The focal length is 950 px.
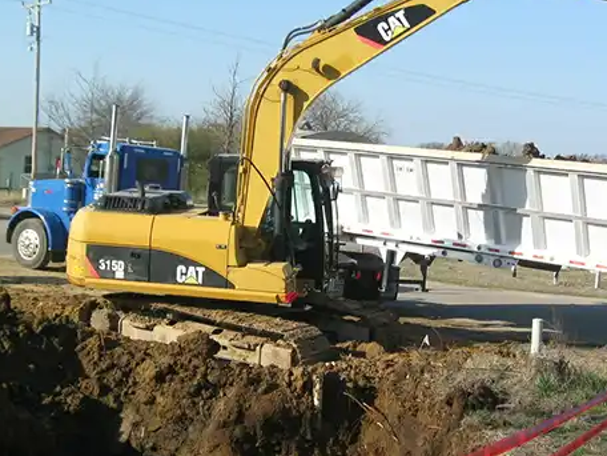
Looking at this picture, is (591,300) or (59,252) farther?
(591,300)

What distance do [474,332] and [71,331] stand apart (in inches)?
276

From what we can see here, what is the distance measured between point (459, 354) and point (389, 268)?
15.1 feet

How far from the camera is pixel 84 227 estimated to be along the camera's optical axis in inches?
410

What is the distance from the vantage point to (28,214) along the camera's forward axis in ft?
56.3

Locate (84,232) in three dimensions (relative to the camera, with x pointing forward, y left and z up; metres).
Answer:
(10.41, 2.41, -0.05)

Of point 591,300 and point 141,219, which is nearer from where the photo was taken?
point 141,219

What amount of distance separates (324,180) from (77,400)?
382cm

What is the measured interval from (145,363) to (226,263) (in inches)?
56.1

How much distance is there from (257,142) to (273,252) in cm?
127

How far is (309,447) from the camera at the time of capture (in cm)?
876

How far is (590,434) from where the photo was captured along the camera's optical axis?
23.3ft

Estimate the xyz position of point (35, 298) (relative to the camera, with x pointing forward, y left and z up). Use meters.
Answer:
(12.32, 3.50, -0.92)

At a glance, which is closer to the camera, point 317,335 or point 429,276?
point 317,335

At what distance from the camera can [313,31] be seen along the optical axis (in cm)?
1116

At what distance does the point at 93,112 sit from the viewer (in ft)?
158

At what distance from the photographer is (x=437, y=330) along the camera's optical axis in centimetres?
1418

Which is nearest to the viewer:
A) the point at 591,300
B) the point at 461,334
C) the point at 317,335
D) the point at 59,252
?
the point at 317,335

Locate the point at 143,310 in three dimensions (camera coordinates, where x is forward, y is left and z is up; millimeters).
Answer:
(10517, 1776, -907)

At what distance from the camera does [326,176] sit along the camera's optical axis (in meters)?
11.2

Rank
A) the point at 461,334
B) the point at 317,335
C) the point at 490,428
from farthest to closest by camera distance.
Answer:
1. the point at 461,334
2. the point at 317,335
3. the point at 490,428

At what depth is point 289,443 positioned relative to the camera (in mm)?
8677

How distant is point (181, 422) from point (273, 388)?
899 millimetres
